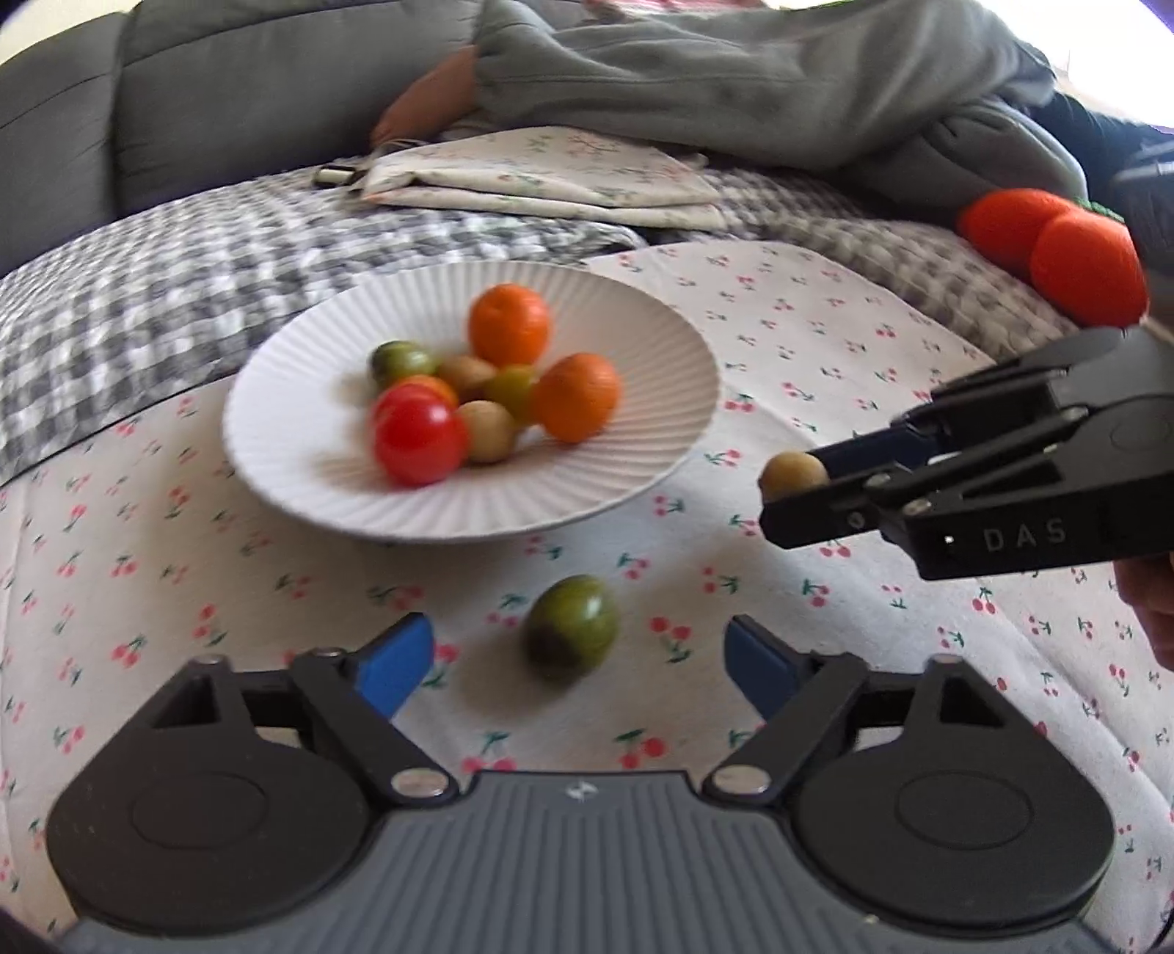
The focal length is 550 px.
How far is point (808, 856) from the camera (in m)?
0.045
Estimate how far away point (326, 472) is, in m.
0.189
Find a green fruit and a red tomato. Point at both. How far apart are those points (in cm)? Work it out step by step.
Green fruit: pixel (572, 624), depth ≈ 15.7 cm
Red tomato: pixel (422, 439), depth ≈ 18.6 cm
Difference across the image ≈ 7.8 cm
Depth difference = 18.6 − 15.7 = 2.9 cm
Distance = √(difference across the image² + depth difference²) = √(7.8² + 2.9²) = 8.3 cm
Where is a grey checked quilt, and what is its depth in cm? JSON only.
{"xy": [152, 306], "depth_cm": 25.4}
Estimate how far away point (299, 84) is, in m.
0.525
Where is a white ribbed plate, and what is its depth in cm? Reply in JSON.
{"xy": [299, 402], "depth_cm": 22.0}
